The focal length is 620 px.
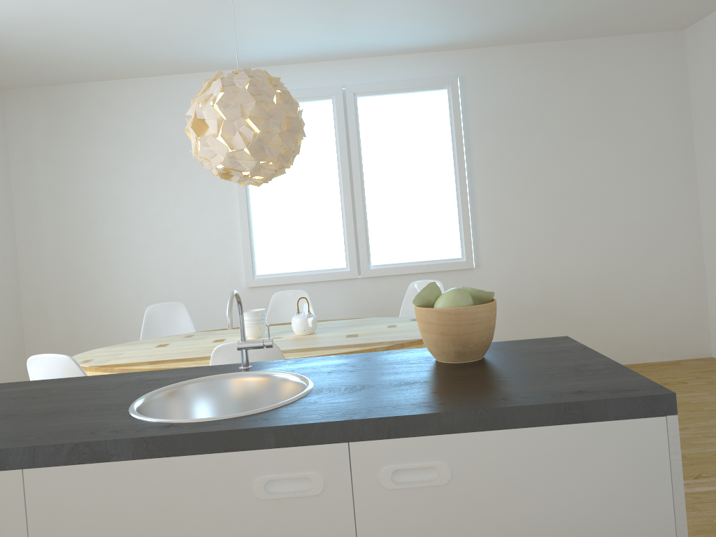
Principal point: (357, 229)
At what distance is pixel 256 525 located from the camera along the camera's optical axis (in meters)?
1.13

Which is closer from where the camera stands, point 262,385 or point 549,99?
point 262,385

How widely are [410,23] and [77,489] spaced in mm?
3833

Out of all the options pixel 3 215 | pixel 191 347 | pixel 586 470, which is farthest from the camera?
pixel 3 215

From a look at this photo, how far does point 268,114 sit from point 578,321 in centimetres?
329

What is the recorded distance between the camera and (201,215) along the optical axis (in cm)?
513

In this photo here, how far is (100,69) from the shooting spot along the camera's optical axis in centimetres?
480

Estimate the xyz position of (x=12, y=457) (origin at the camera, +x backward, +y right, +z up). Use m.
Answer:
(-1.13, -0.63, -0.42)

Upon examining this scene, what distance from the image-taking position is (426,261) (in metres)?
5.08

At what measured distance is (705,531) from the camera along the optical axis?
243cm

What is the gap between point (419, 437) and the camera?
1127mm

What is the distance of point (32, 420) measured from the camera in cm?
131

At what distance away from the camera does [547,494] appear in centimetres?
112

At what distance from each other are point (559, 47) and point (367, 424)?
468 centimetres

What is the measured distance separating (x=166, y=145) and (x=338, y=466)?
175 inches

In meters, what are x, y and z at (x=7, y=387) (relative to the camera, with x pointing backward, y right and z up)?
(-1.67, -0.95, -0.43)

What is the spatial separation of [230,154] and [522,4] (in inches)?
91.0

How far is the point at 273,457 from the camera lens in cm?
113

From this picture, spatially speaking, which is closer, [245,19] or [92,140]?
[245,19]

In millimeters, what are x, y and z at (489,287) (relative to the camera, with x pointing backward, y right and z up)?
(-5107, 1082, -475)

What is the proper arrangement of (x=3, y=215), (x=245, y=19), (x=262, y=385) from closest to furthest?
(x=262, y=385) < (x=245, y=19) < (x=3, y=215)

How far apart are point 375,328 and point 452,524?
2394 millimetres

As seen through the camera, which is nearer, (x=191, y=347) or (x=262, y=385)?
(x=262, y=385)
